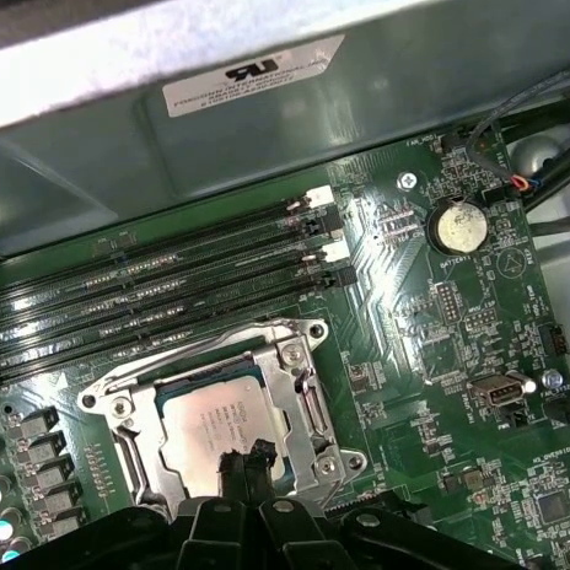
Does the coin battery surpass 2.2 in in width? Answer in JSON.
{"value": false}
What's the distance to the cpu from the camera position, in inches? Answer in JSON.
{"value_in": 7.4}
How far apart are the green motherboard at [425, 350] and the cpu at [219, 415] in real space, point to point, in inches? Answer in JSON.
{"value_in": 3.5}
